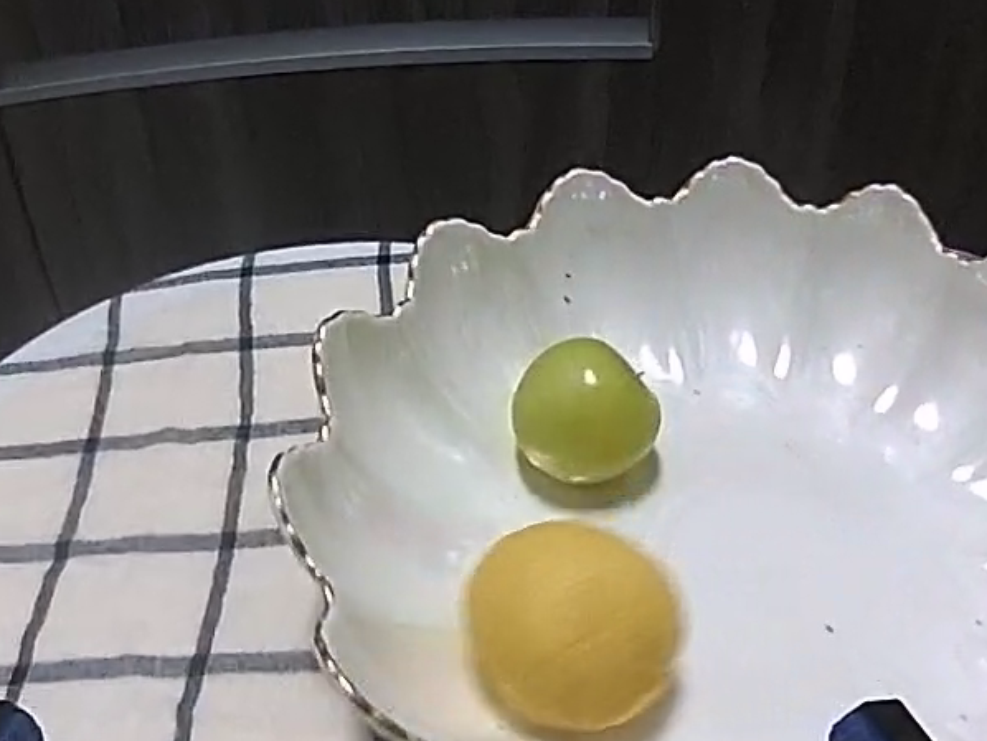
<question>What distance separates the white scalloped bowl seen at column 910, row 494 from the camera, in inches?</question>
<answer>13.2 in</answer>
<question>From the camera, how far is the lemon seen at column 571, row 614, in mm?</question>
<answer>256 mm</answer>
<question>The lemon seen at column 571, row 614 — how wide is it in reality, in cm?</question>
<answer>5.7 cm</answer>
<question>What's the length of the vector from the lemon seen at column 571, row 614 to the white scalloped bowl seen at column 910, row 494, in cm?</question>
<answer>15.8 cm</answer>
